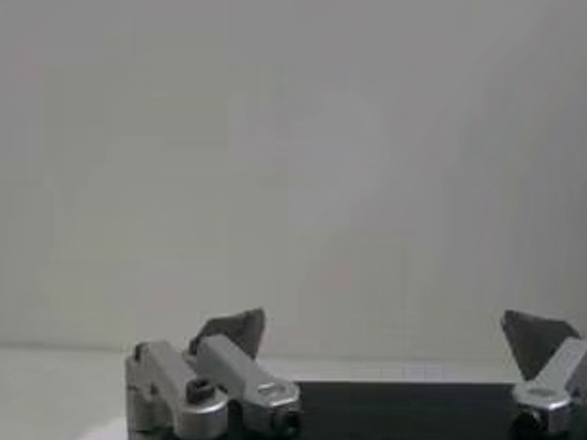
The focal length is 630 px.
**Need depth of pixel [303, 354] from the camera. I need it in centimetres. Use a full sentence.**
In this image, the depth of pixel [303, 354] is roughly 65.9 cm.

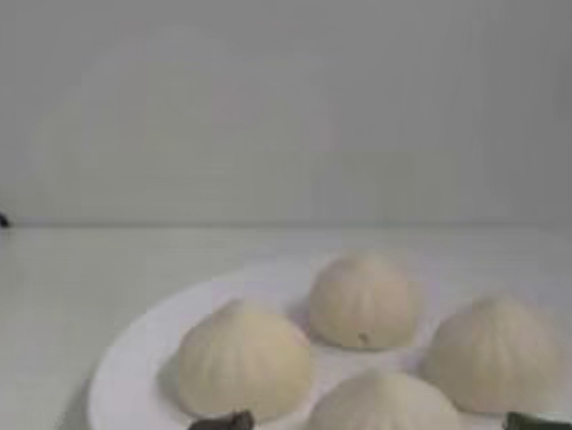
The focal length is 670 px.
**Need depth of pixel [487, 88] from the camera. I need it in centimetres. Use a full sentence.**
In this image, the depth of pixel [487, 88] is roughly 61.1 cm.

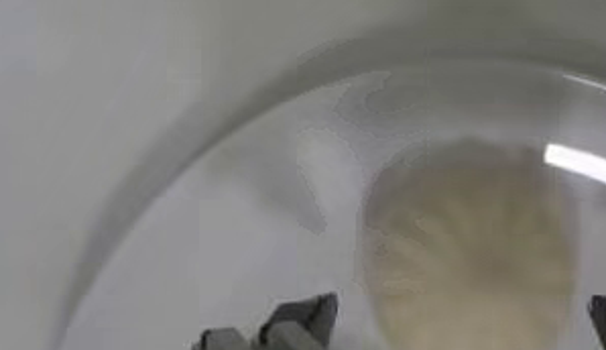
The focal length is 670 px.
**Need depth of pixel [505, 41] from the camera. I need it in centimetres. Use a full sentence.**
In this image, the depth of pixel [505, 41] is roughly 25.7 cm.

